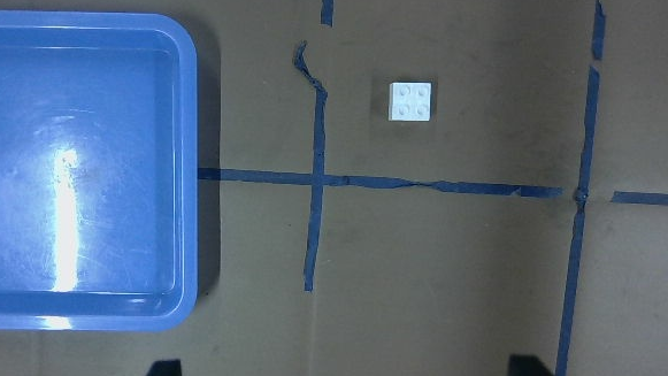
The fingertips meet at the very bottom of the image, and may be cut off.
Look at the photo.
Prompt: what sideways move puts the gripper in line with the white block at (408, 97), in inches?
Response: 3.0 in to the right

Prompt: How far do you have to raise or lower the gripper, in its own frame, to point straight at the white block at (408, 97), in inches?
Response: 3.9 in up

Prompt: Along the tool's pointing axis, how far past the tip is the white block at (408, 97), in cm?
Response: ~29.9 cm

